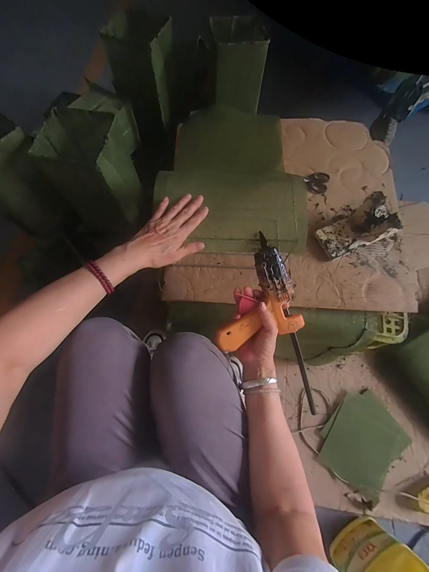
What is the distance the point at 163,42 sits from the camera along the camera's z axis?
2.189 ft

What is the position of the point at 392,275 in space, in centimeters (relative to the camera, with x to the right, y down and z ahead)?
(40.7, -2.3, 58.4)

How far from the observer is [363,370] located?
0.829 m

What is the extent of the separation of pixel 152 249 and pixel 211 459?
32.9 centimetres

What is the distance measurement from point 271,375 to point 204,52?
0.976 meters

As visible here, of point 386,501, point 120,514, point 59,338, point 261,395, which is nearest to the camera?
point 120,514

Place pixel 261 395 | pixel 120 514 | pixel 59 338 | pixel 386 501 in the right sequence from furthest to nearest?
pixel 386 501 → pixel 261 395 → pixel 59 338 → pixel 120 514

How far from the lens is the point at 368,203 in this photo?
56.3 centimetres

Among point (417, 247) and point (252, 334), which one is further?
point (417, 247)

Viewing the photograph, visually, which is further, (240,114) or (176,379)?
(240,114)

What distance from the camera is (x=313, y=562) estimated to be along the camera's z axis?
0.252 m

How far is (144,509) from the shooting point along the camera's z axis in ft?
0.881

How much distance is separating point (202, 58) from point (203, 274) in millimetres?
738

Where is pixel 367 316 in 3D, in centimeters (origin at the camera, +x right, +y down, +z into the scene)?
(34.3, 6.8, 57.5)

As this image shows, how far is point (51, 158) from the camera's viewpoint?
55.1 centimetres

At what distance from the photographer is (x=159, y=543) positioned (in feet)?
0.781

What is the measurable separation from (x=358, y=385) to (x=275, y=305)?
564 millimetres

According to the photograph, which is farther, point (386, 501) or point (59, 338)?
point (386, 501)

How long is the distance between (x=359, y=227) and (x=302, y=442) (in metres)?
0.621

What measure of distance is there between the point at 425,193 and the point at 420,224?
0.196m

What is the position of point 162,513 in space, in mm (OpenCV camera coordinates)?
(-53, 232, 262)

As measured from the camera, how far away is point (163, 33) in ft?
2.152

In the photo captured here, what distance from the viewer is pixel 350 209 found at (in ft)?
2.118
